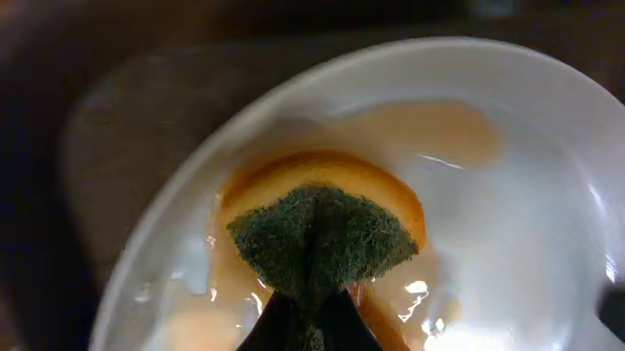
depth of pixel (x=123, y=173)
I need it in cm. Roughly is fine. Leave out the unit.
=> 9
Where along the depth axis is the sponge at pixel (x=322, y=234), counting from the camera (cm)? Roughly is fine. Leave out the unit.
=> 8
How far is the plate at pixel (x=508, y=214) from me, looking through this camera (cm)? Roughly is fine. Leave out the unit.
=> 11
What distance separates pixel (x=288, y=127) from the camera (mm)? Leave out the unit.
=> 90
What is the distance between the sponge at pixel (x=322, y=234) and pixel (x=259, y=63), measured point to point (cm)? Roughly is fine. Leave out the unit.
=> 5
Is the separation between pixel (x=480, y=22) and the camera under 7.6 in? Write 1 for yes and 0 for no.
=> 1
